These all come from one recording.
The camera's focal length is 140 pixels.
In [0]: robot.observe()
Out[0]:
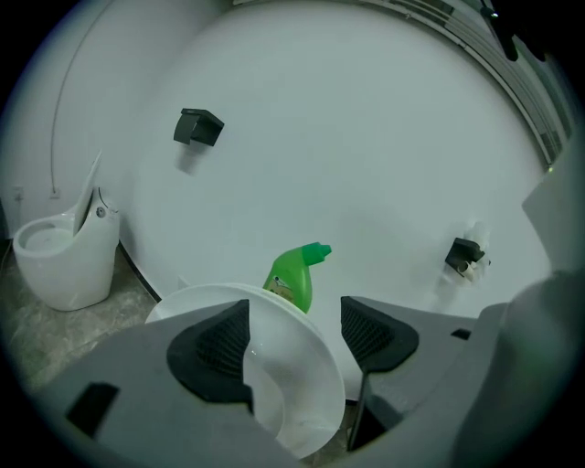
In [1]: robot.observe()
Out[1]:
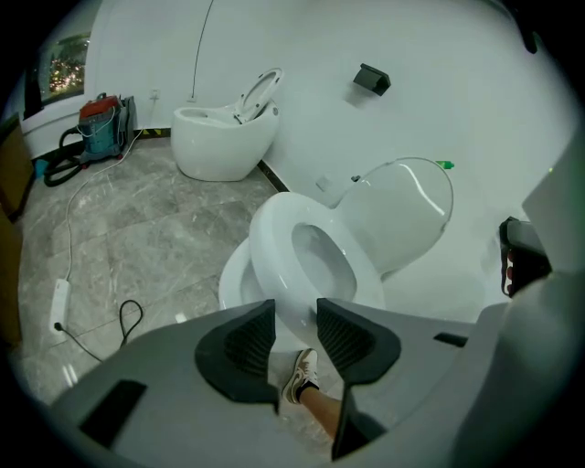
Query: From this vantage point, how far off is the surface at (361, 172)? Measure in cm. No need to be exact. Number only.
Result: 75
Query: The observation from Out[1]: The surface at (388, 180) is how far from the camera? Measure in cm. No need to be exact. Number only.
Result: 42
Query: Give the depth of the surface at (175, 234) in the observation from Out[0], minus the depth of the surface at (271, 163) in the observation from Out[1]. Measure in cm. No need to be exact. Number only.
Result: -65
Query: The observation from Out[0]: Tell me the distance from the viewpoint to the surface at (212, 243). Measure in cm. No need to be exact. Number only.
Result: 49
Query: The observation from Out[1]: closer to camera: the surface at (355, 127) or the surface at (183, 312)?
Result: surface at (183, 312)
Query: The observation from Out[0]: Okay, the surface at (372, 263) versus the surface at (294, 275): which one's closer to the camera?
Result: surface at (294, 275)
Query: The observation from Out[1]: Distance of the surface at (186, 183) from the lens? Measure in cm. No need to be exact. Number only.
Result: 74
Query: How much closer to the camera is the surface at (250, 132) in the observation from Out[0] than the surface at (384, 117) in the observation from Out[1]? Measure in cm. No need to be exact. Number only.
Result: 14
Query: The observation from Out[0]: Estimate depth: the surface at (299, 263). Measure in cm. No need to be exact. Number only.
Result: 20
